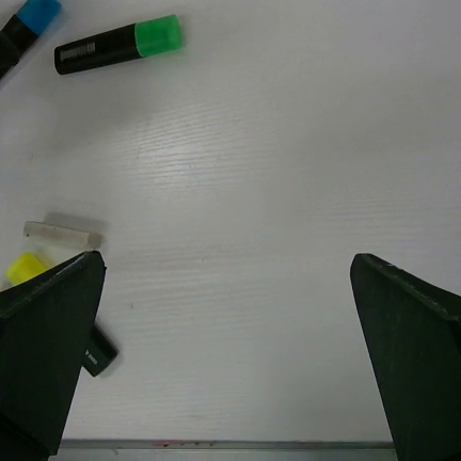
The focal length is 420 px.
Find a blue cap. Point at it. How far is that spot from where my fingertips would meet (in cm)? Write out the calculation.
Where the fingertips would meet: pixel (224, 262), depth ≈ 14.9 cm
Blue cap: pixel (40, 10), depth ≈ 34.1 cm
Forward = object depth - fingertip depth = 34.1 - 14.9 = 19.2 cm
Right of the fingertips ≈ -15.1 cm
Down from the fingertips ≈ -17.9 cm
Straight-line distance = sqrt(forward^2 + right^2 + down^2) = sqrt(19.2^2 + (-15.1)^2 + (-17.9)^2) = 30.3 cm
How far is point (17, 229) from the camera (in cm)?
33.4
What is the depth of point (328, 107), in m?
0.293
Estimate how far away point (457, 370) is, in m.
0.080
